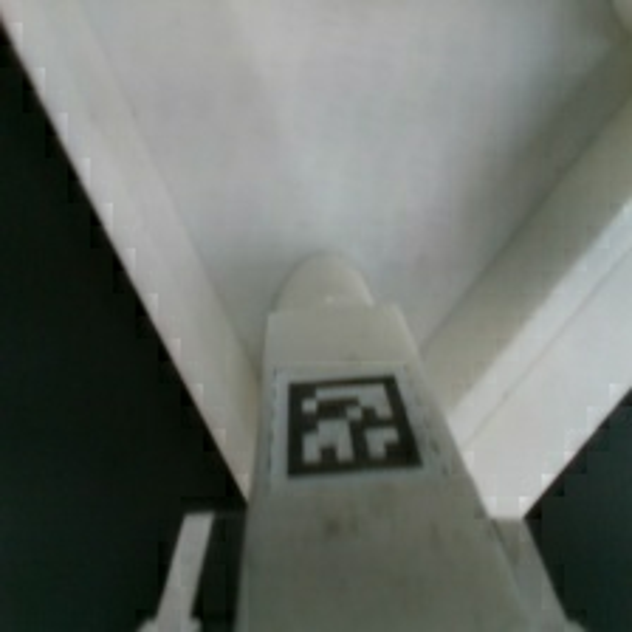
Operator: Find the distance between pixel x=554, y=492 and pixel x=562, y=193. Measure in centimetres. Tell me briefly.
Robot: approx 6.0 cm
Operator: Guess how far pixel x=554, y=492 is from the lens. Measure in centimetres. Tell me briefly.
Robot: About 15.3 cm.
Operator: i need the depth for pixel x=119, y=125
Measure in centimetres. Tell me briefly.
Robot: 10.6 cm, roughly.
